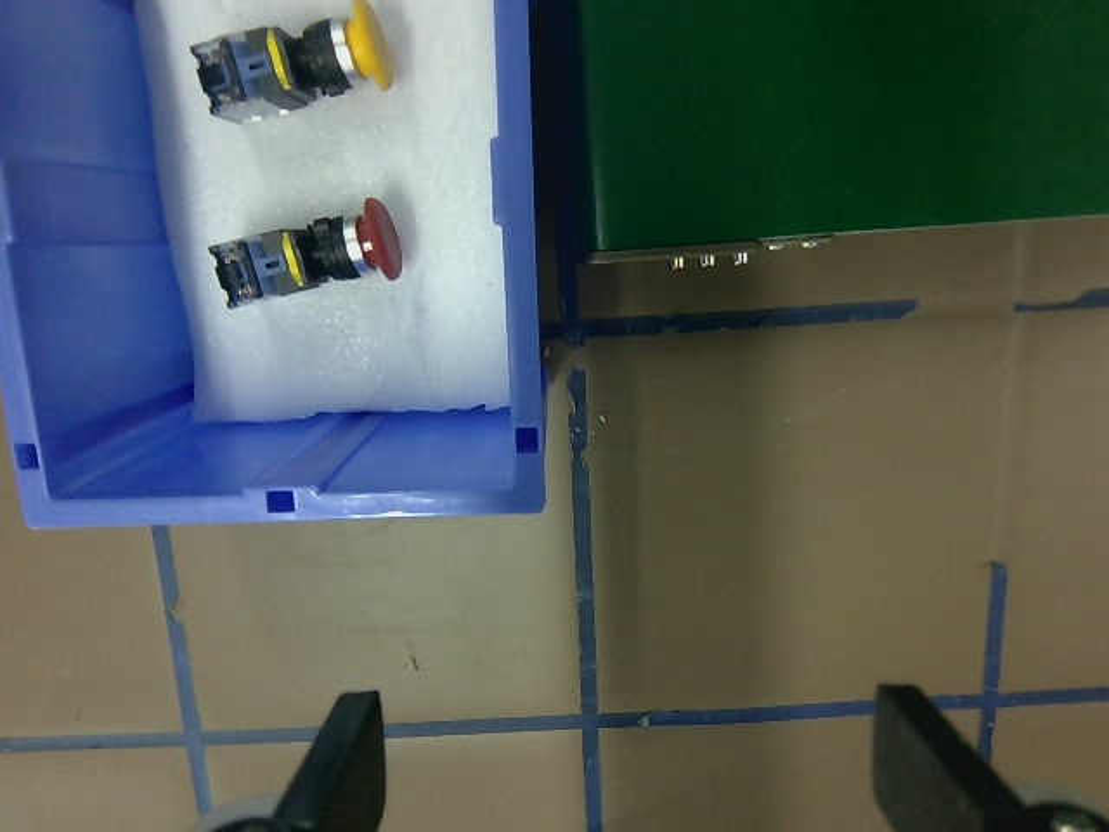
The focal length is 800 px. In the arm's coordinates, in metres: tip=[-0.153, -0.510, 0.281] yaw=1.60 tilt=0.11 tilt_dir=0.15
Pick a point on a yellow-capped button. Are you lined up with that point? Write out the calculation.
Yellow-capped button: at (297, 61)
Going straight down, the gripper lands at: (577, 405)
Error right in the picture ≈ -0.120 m
Error up in the picture ≈ 0.168 m
Picture right, in the arm's axes = (cos(yaw), sin(yaw)) = (cos(1.60), sin(1.60)) = (-0.029, 1.000)
Picture up, in the arm's axes = (-sin(yaw), cos(yaw)) = (-1.000, -0.029)
Move = error right × picture right + error up × picture up = -0.120 × (-0.029, 1.000) + 0.168 × (-1.000, -0.029) = (-0.165, -0.125) m
New position = tip + move = (-0.153, -0.510) + (-0.165, -0.125) = (-0.318, -0.635) m
Distance to move = √((-0.165)² + (-0.125)²) = 0.207 m
Lined up (within 0.02 m)? 0.207 ≥ 0.02, so no
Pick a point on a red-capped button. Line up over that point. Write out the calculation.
Red-capped button: at (311, 260)
Going straight down, the gripper lands at: (577, 405)
Error right in the picture ≈ -0.122 m
Error up in the picture ≈ 0.083 m
Picture right, in the arm's axes = (cos(yaw), sin(yaw)) = (cos(1.60), sin(1.60)) = (-0.029, 1.000)
Picture up, in the arm's axes = (-sin(yaw), cos(yaw)) = (-1.000, -0.029)
Move = error right × picture right + error up × picture up = -0.122 × (-0.029, 1.000) + 0.083 × (-1.000, -0.029) = (-0.079, -0.124) m
New position = tip + move = (-0.153, -0.510) + (-0.079, -0.124) = (-0.232, -0.634) m
Distance to move = √((-0.079)² + (-0.124)²) = 0.147 m
Already lined up (within 0.02 m)? 0.147 ≥ 0.02, so no
